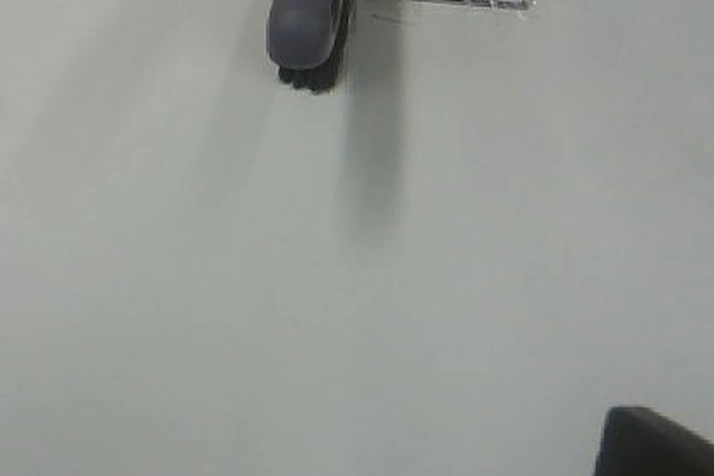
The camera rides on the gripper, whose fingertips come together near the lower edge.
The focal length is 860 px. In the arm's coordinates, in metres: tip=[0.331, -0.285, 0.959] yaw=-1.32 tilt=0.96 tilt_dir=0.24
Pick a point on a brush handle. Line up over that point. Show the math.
Brush handle: pixel (306, 9)
Spot straight below the gripper: below the picture
Offset right in the picture ≈ 0.029 m
Offset up in the picture ≈ 0.228 m
Picture right, in the arm's axes = (cos(yaw), sin(yaw)) = (cos(-1.32), sin(-1.32)) = (0.248, -0.969)
Picture up, in the arm's axes = (-sin(yaw), cos(yaw)) = (0.969, 0.248)
Move = offset right × picture right + offset up × picture up = 0.029 × (0.248, -0.969) + 0.228 × (0.969, 0.248) = (0.228, 0.028) m
Target = tip + move = (0.331, -0.285) + (0.228, 0.028) = (0.559, -0.257) m
Length of the move = √(0.228² + 0.028²) = 0.230 m
Already lined up (within 0.02 m)? 0.230 ≥ 0.02, so no
